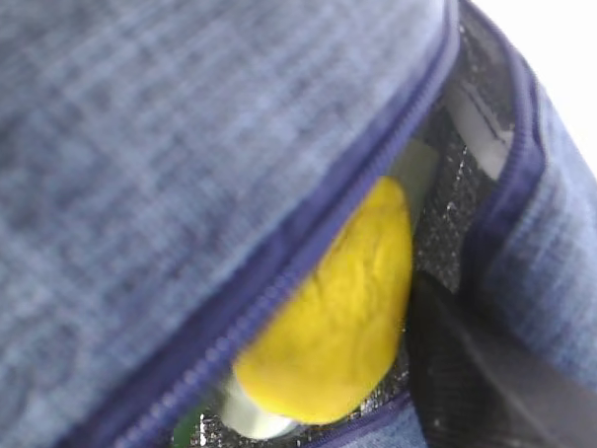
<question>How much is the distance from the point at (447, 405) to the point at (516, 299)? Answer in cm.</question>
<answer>2.6 cm</answer>
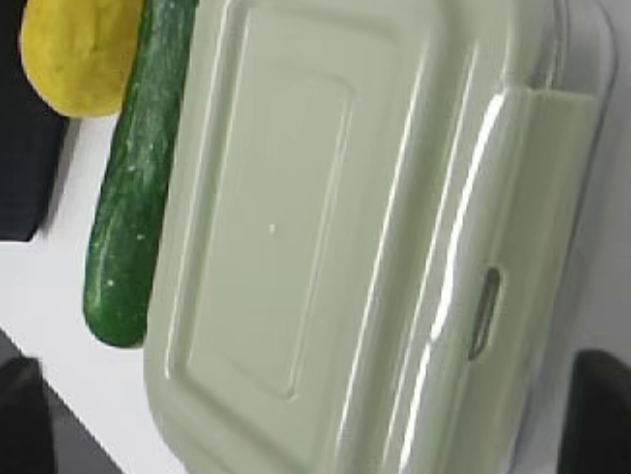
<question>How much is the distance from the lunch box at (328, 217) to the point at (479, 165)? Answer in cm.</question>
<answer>3.8 cm</answer>
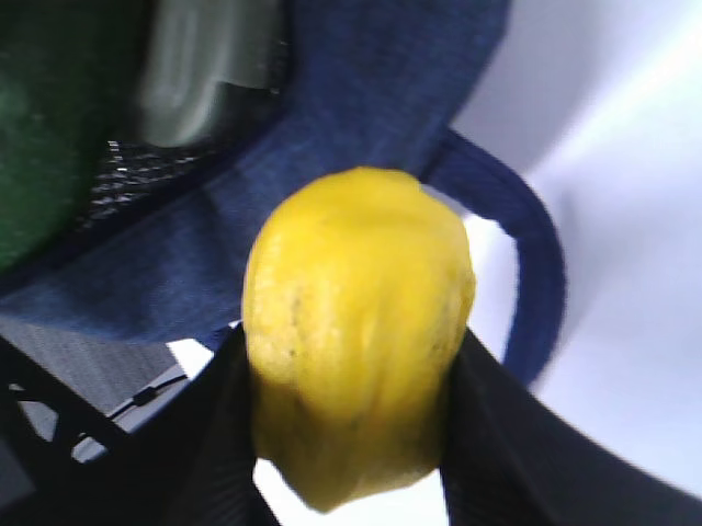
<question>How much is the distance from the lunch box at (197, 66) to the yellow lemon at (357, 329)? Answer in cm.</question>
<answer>9.8 cm</answer>
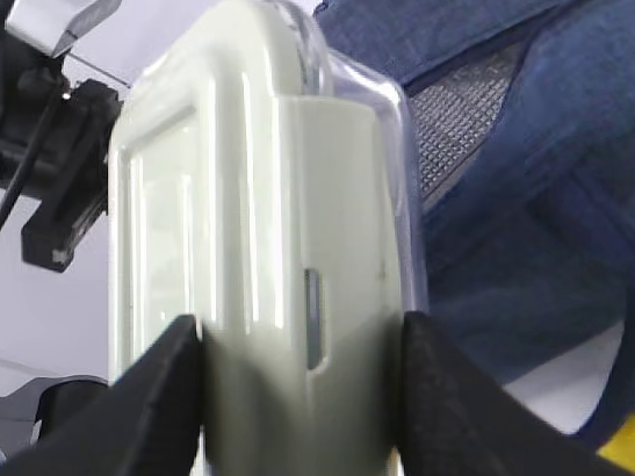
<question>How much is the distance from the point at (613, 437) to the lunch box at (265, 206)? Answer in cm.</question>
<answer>24.0 cm</answer>
